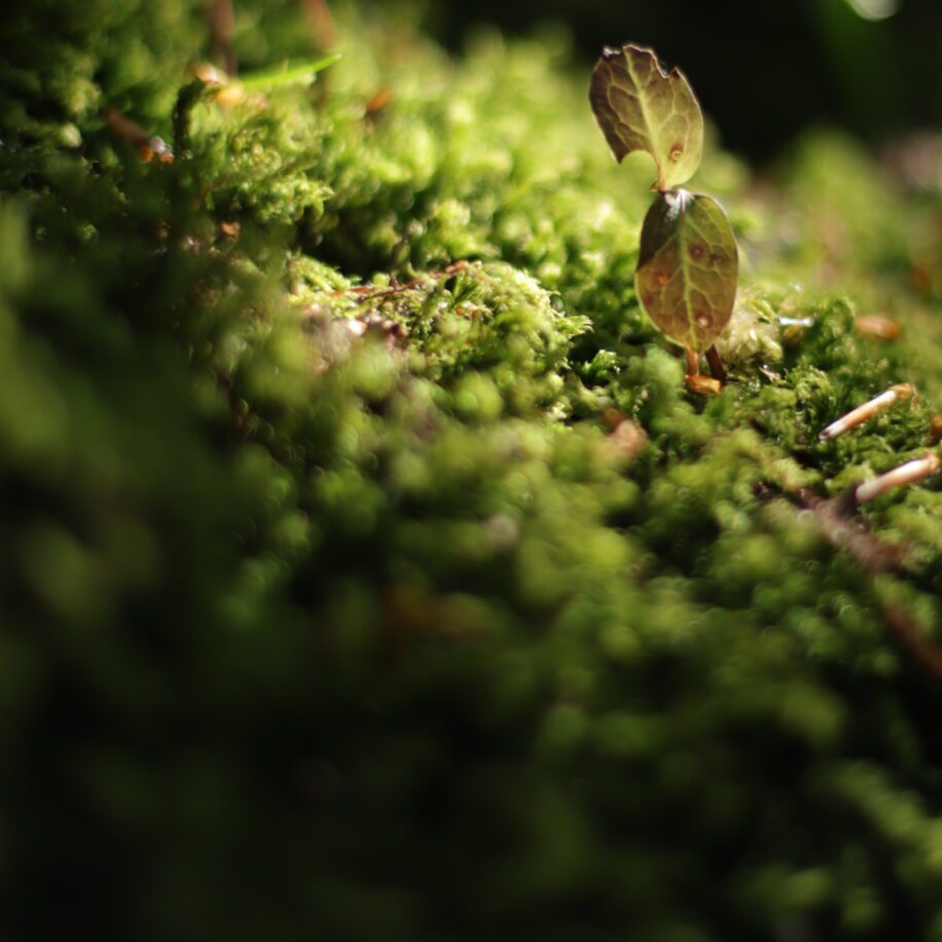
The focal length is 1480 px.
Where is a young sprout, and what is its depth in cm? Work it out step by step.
Pixel: (674, 210)
Endpoints: (632, 47), (715, 391)
Size in the image = sqrt((715 - 632)^2 + (391 - 47)^2) = 354 px
True size ≈ 2.6 cm
Distance from the camera = focal length * true size / size in the image = 1480 * 2.6 / 354 = 10.9 cm
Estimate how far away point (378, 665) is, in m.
0.084
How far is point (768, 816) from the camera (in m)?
0.090
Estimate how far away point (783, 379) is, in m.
0.113
